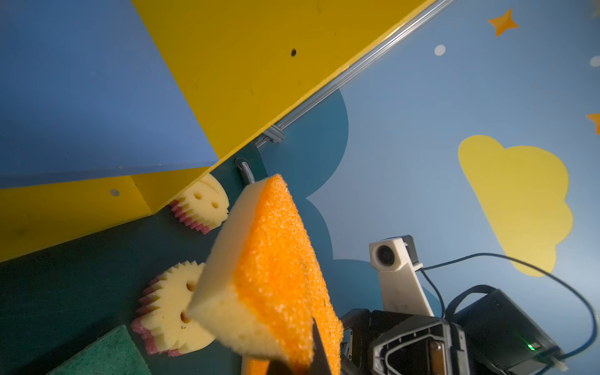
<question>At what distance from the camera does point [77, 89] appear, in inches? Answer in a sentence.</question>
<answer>Seen from the camera, point [77, 89] lies at a depth of 5.5 inches.</answer>
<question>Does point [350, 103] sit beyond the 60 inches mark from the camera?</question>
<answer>no</answer>
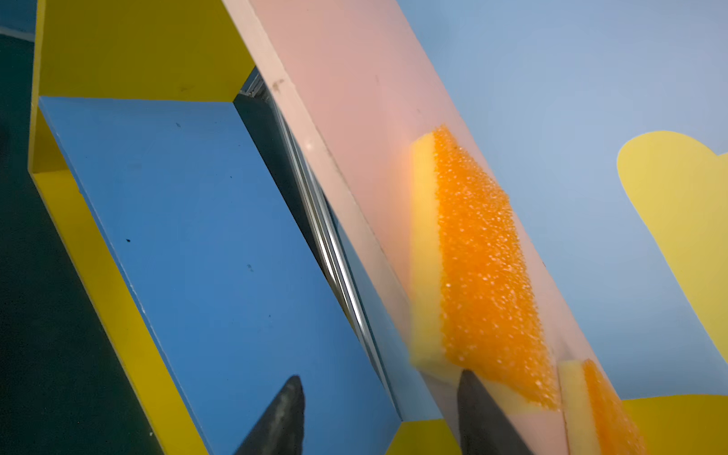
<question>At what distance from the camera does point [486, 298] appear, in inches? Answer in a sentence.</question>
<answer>Seen from the camera, point [486, 298] lies at a depth of 4.8 inches.</answer>
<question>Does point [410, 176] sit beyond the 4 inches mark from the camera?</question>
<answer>yes</answer>
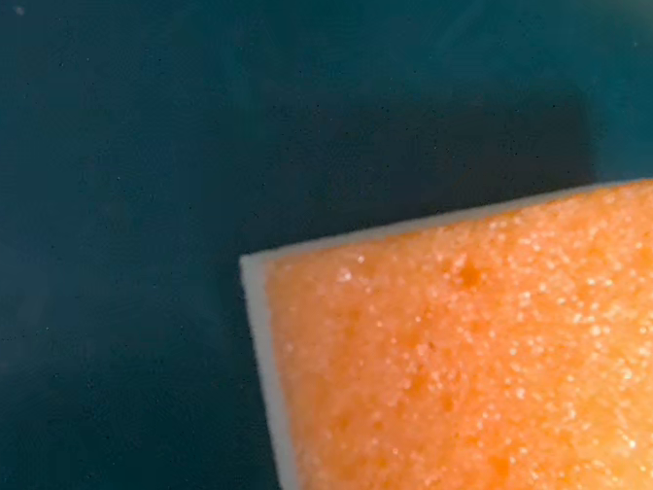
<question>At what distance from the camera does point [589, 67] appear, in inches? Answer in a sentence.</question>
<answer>Seen from the camera, point [589, 67] lies at a depth of 4.7 inches.</answer>
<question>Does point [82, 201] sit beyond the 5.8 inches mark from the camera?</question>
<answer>no</answer>
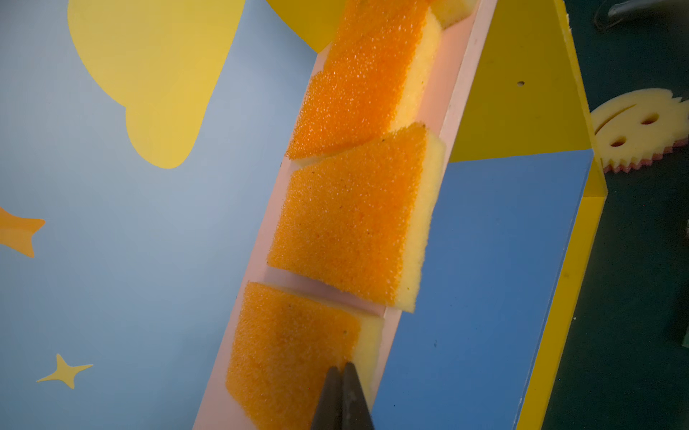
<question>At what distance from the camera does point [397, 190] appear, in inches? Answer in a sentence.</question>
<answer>Seen from the camera, point [397, 190] lies at a depth of 4.0 inches.</answer>
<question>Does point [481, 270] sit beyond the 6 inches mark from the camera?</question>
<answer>yes</answer>
